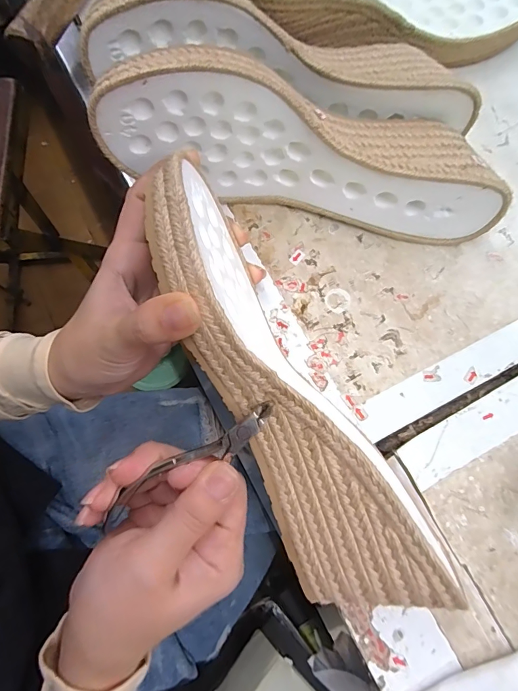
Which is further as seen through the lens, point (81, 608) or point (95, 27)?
point (95, 27)

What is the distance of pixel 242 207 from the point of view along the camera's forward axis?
291mm

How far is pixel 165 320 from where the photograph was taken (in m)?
0.173

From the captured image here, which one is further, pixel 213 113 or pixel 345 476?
pixel 213 113

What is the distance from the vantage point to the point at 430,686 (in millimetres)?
214

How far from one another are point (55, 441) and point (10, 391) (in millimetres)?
120

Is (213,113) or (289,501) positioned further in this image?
(213,113)

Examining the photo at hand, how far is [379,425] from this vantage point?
259mm

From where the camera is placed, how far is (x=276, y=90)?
0.220 metres

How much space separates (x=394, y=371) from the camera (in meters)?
0.268

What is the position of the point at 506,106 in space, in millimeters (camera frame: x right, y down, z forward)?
(194, -188, 332)

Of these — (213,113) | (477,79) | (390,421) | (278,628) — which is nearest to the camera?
(213,113)

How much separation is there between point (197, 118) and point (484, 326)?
224mm

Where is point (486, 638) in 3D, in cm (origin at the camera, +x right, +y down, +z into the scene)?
(12.3, 16.0, 22.3)

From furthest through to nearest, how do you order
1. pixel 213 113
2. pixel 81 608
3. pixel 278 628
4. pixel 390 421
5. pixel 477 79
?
1. pixel 278 628
2. pixel 477 79
3. pixel 390 421
4. pixel 213 113
5. pixel 81 608

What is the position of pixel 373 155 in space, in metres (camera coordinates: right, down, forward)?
(0.068, -0.114, 0.247)

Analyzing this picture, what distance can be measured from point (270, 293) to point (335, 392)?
0.079 meters

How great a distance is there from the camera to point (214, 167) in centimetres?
26.2

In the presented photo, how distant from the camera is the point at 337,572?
0.627ft

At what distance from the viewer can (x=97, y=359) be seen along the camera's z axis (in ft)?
0.653

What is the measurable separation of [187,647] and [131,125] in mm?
422

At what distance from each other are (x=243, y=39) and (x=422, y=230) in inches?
6.54
